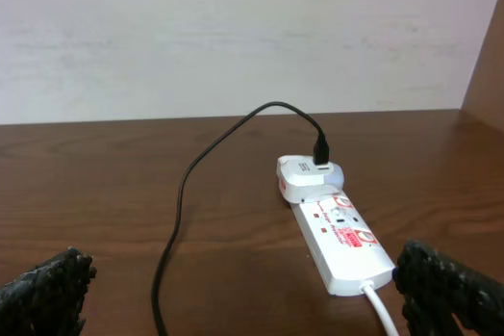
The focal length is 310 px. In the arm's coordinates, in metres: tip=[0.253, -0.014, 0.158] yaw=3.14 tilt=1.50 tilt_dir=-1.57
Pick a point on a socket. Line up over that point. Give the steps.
Socket: at (341, 237)
Where the gripper would land: below the picture
Offset right in the picture ~ 0.106 m
Offset up in the picture ~ 0.164 m
Picture right, in the arm's axes = (cos(yaw), sin(yaw)) = (cos(3.14), sin(3.14)) = (-1.000, 0.002)
Picture up, in the arm's axes = (-sin(yaw), cos(yaw)) = (-0.002, -1.000)
Move = offset right * picture right + offset up * picture up = 0.106 * (-1.000, 0.002) + 0.164 * (-0.002, -1.000) = (-0.106, -0.164) m
New position = tip + move = (0.253, -0.014) + (-0.106, -0.164) = (0.147, -0.178) m
Distance to move = sqrt((-0.106)**2 + (-0.164)**2) = 0.195 m
Lined up to begin with (within 0.02 m)? 0.195 >= 0.02, so no
